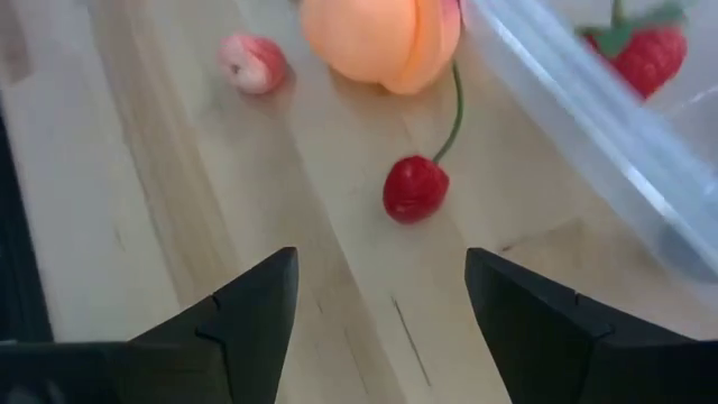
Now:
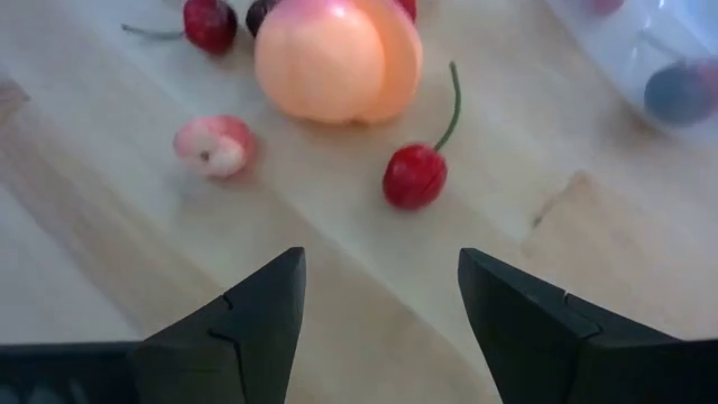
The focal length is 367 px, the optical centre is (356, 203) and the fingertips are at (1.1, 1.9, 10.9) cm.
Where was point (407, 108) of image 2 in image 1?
[426, 90]
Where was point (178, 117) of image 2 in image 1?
[235, 26]
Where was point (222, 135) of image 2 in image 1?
[253, 55]
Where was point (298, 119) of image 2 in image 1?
[327, 64]
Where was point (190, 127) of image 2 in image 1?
[230, 39]
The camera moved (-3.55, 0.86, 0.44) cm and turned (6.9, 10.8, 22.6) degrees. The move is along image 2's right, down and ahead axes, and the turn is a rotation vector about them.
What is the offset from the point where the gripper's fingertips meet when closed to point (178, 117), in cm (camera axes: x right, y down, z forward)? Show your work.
Same point in image 1: (235, 26)
Lens distortion: small
With the camera's turn undone = (235, 26) rotated by (-6.9, -10.8, -22.6) degrees = (105, 138)
Shift in x = 105 − 178 = -73 px
Pixels from centre = 105 − 356 = -251 px
Depth = (focal length × move right − pixels from centre × move ahead) ÷ shift = (367 × (-3.55) − (-251) × 0.44) ÷ (-73) = (-1302.85 − (-110.44)) ÷ (-73) = -1192.41 ÷ (-73) = 16.3 cm
Right of the camera = (x − centre x) × depth ÷ focal length = (178 − 356) × 16.3 ÷ 367 = -7.9 cm
Down from the camera = (y − centre y) × depth ÷ focal length = (117 − 203) × 16.3 ÷ 367 = -3.8 cm
From the fingertips = (right, down, depth) − fingertips = (-7.9, -3.8, 16.3) − (1.1, 1.9, 10.9) = (-9.0, -5.7, 5.4) cm
Between the fingers? no
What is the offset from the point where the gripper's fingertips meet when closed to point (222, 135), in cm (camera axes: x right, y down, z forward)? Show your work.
Same point in image 1: (253, 55)
Lens distortion: small
With the camera's turn undone = (253, 55) rotated by (-6.9, -10.8, -22.6) degrees = (135, 159)
Shift in x = 135 − 222 = -87 px
Pixels from centre = 135 − 356 = -221 px
Depth = (focal length × move right − pixels from centre × move ahead) ÷ shift = (367 × (-3.55) − (-221) × 0.44) ÷ (-87) = (-1302.85 − (-97.24)) ÷ (-87) = -1205.61 ÷ (-87) = 13.9 cm
Right of the camera = (x − centre x) × depth ÷ focal length = (222 − 356) × 13.9 ÷ 367 = -5.1 cm
Down from the camera = (y − centre y) × depth ÷ focal length = (135 − 203) × 13.9 ÷ 367 = -2.6 cm
From the fingertips = (right, down, depth) − fingertips = (-5.1, -2.6, 13.9) − (1.1, 1.9, 10.9) = (-6.2, -4.5, 3.0) cm
Between the fingers? no
